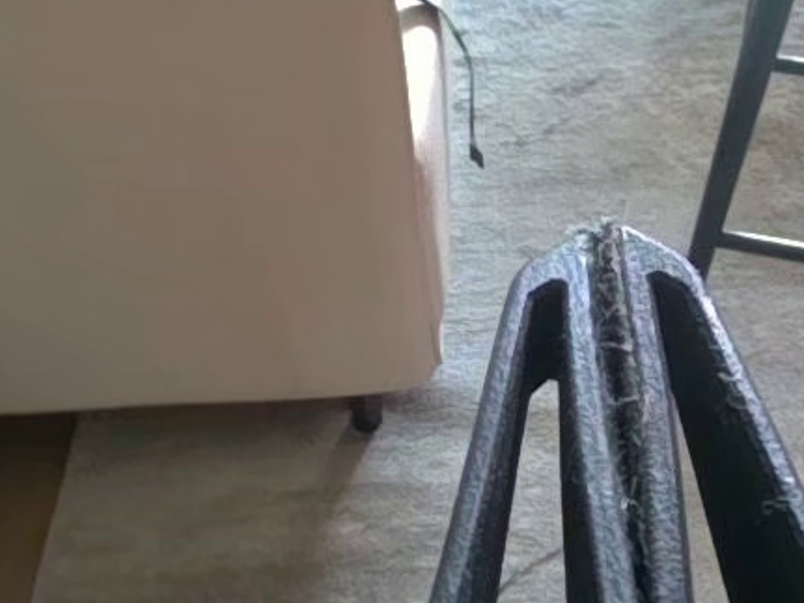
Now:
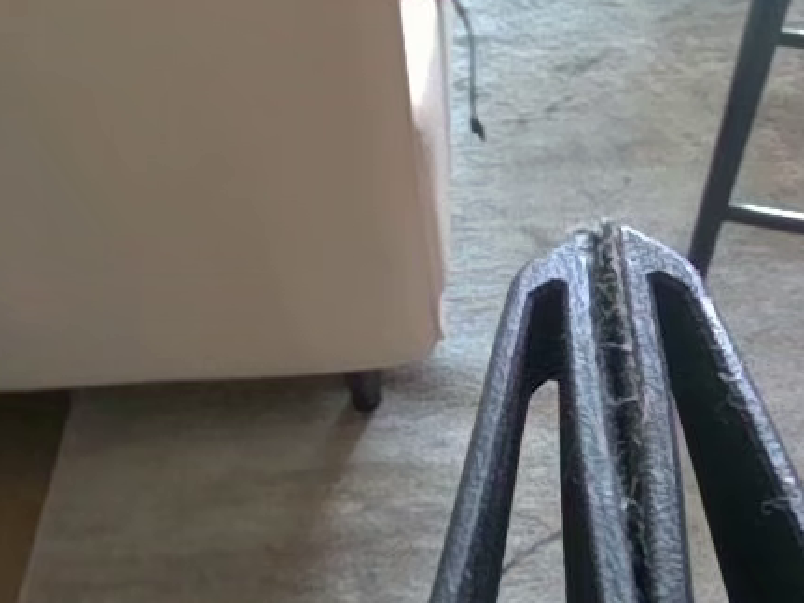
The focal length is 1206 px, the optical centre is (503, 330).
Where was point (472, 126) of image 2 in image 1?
[471, 149]
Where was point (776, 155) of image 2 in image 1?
[770, 179]
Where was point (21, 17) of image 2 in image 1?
[35, 61]
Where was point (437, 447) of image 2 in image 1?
[435, 467]
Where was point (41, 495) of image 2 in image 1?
[49, 513]
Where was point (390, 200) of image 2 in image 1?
[392, 234]
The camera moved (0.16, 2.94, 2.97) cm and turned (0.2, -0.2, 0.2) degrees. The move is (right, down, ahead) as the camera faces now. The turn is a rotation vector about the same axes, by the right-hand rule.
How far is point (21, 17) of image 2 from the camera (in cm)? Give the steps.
Match in image 1: (35, 61)
Lens distortion: small
Corrected for the turn = (35, 61) rotated by (-0.2, 0.2, -0.2) degrees = (39, 67)
Shift in y = 67 - 17 = 50 px
Pixels from centre = 67 - 330 = -263 px
Depth = (focal length × move down - pixels from centre × move ahead) / shift = (1206 × 2.94 - (-263) × 2.97) / 50 = (3545.64 - (-781.11)) / 50 = 4326.75 / 50 = 86.5 cm
